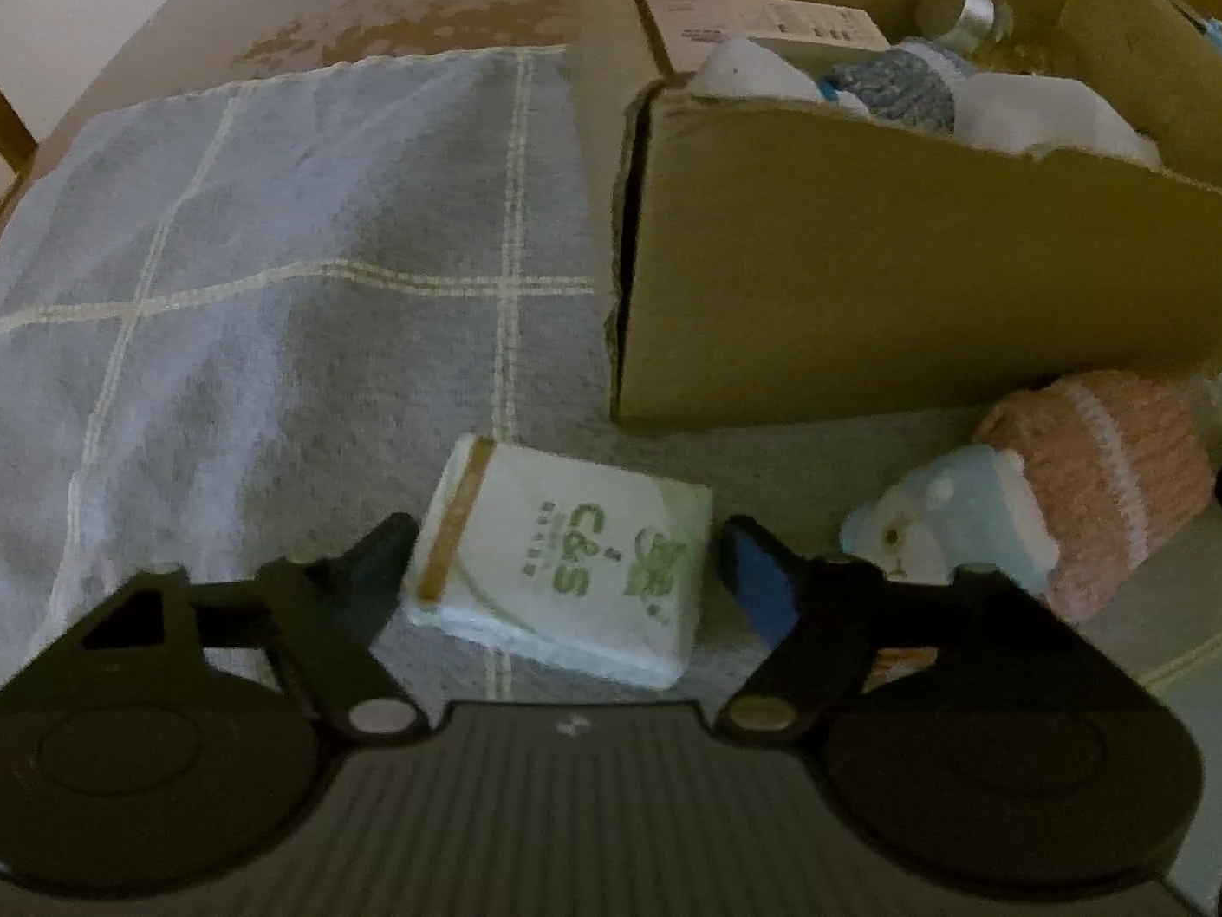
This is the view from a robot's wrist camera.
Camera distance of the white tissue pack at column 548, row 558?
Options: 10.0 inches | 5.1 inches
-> 5.1 inches
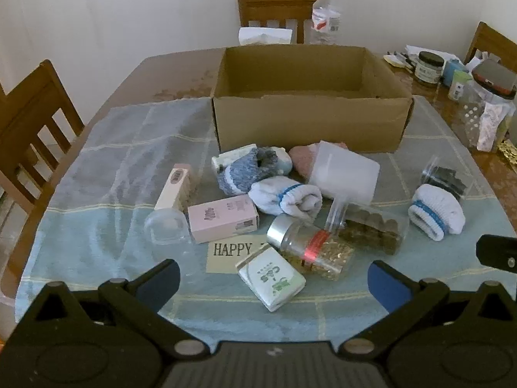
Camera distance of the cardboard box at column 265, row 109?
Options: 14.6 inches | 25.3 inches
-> 14.6 inches
